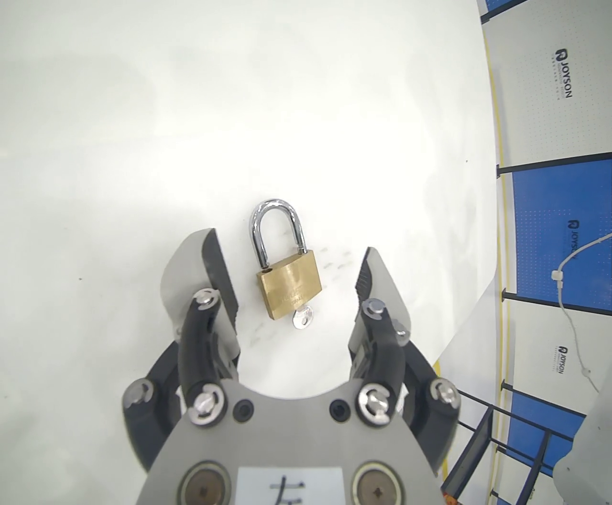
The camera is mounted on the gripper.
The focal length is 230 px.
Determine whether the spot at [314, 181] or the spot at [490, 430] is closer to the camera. spot at [314, 181]
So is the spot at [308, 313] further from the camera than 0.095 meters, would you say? Yes
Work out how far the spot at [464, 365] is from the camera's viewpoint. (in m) 2.24
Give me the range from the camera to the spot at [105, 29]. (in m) 0.10
